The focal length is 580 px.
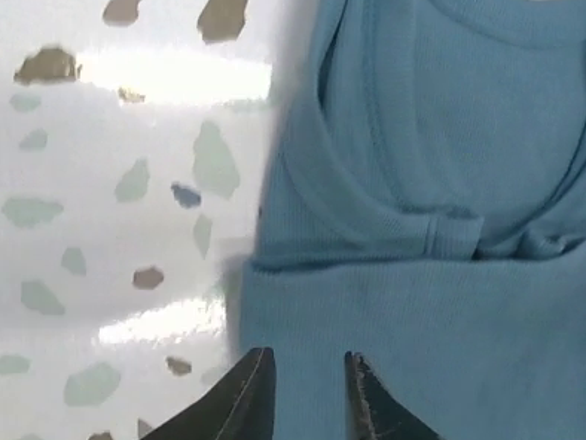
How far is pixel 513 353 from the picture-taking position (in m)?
0.257

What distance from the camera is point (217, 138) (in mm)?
207

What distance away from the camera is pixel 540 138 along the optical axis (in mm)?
253

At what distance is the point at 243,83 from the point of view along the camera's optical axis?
8.15 inches

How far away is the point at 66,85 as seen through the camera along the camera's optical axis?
18.9 centimetres

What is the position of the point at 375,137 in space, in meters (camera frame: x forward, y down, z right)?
(0.220, -0.031, 0.031)

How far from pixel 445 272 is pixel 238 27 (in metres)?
0.118

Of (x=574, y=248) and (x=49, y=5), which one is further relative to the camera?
(x=574, y=248)

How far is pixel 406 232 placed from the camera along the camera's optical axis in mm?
225

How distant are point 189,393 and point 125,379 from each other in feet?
0.079

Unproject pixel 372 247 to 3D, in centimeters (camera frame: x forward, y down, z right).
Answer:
(22.4, 1.1, 3.1)

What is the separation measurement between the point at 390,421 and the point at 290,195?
132 mm

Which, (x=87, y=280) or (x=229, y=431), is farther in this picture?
(x=87, y=280)

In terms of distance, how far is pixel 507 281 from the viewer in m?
0.236

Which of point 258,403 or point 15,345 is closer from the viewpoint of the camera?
point 258,403

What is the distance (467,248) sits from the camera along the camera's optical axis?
233 millimetres

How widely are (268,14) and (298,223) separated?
0.242 feet

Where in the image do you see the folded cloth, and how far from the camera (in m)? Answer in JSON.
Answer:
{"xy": [479, 127], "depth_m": 0.241}
